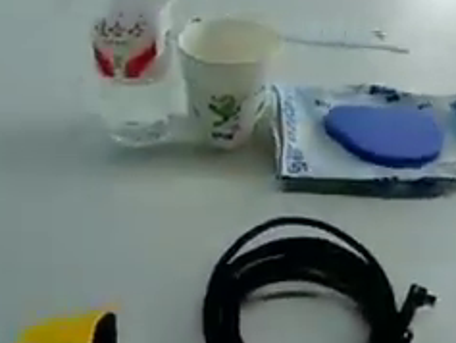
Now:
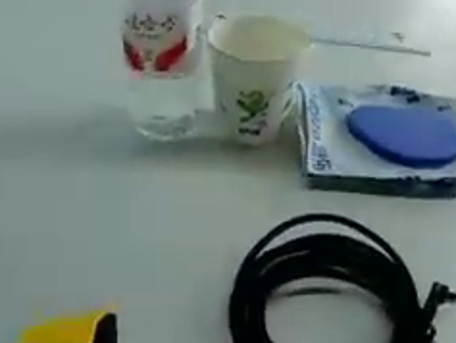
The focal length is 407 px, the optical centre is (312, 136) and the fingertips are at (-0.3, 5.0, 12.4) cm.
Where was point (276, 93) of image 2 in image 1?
[248, 96]
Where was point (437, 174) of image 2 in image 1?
[417, 173]
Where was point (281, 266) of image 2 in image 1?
[256, 270]
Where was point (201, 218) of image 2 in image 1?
[174, 223]
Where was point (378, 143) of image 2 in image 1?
[355, 143]
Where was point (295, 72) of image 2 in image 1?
[266, 74]
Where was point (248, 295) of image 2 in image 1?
[222, 298]
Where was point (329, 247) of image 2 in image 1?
[305, 250]
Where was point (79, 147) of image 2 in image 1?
[59, 154]
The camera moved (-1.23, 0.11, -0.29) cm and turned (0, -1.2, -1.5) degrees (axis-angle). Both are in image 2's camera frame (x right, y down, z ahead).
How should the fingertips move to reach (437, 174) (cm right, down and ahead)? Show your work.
Match in image 1: (417, 173)
Lens distortion: too large to triangulate
Estimated depth ≈ 31.2 cm
Right of the camera ≈ 10.0 cm
Down from the camera ≈ 3.0 cm
From the fingertips = (right, down, depth) - fingertips = (10.0, 3.0, 31.2) - (-0.3, 5.0, 12.4) = (10.3, -2.0, 18.8) cm
If I closed now, would that point be between the fingertips? no
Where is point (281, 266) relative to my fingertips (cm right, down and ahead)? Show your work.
Match in image 1: (256, 270)
Lens distortion: too large to triangulate
Estimated depth ≈ 22.4 cm
Right of the camera ≈ -1.7 cm
Down from the camera ≈ 7.4 cm
From the fingertips = (right, down, depth) - fingertips = (-1.7, 7.4, 22.4) - (-0.3, 5.0, 12.4) = (-1.4, 2.4, 10.0) cm
If I closed now, would that point be between the fingertips? no
